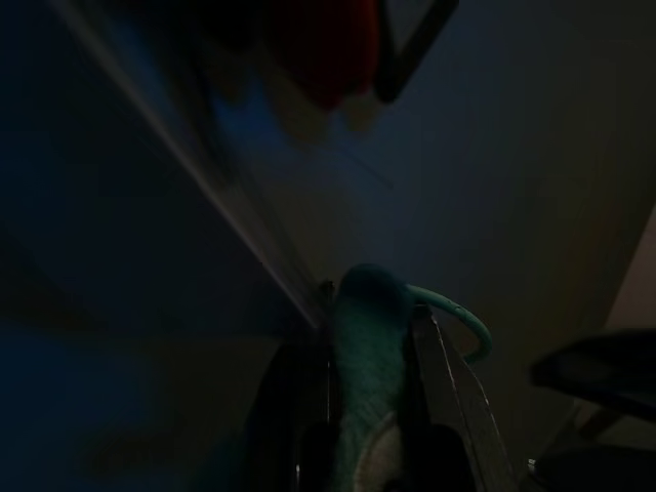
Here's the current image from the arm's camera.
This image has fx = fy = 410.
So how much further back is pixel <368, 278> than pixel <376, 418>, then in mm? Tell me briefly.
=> Estimated 22 millimeters.
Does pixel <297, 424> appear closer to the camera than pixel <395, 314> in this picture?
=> yep
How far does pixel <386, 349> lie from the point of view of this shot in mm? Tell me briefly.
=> Approximately 81 millimeters.
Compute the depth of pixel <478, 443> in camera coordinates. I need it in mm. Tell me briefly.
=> About 64 millimeters from the camera.
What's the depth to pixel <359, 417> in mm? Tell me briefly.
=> 71 millimeters, roughly.
